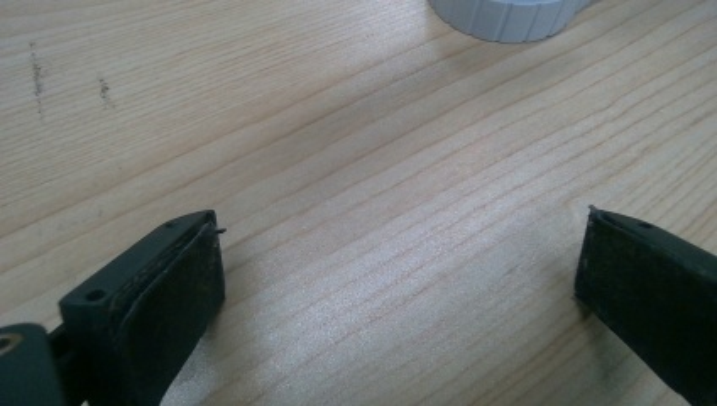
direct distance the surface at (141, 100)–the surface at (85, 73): 1.1 inches
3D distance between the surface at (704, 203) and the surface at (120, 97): 7.4 inches
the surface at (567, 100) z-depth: 4.8 inches
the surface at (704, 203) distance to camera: 4.1 inches
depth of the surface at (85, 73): 5.2 inches
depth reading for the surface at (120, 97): 5.0 inches
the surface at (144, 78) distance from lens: 5.1 inches
